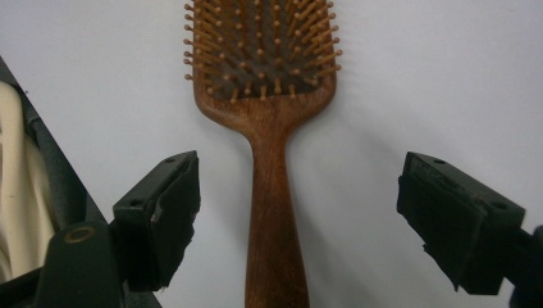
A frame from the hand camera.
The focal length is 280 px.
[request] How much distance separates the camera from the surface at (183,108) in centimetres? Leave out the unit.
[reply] 17.1
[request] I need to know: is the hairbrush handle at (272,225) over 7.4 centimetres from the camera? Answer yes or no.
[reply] Yes.
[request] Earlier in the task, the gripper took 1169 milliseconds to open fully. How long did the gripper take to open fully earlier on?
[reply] 1169 milliseconds
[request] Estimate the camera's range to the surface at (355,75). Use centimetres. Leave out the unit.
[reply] 17.0
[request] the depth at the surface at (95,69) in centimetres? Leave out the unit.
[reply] 18.1
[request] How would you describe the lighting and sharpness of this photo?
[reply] The lighting is soft and rather dim, and the picture is slightly soft and grainy.
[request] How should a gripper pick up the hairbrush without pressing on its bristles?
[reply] Close the jaws gently around the sides of the handle and then lift.
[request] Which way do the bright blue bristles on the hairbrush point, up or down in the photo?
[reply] The bristles are brown, not blue.
